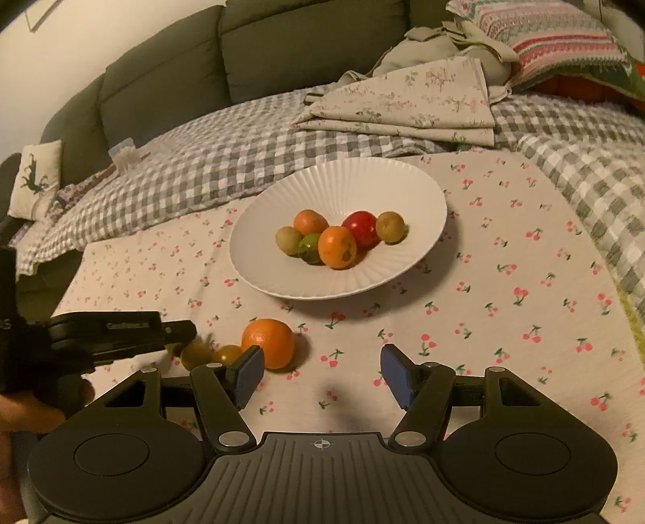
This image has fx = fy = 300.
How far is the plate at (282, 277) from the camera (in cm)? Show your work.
Actual span ≈ 20.8 cm
Edge pixels: (229, 256), (447, 201)
Apparent span = √((447 - 229)² + (256 - 201)²) = 225 px
Distance from the camera = focal length · actual span / apparent span = 300 · 20.8 / 225 = 27.7 cm
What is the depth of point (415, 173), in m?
0.295
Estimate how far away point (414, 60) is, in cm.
47.6
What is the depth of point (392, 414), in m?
0.180
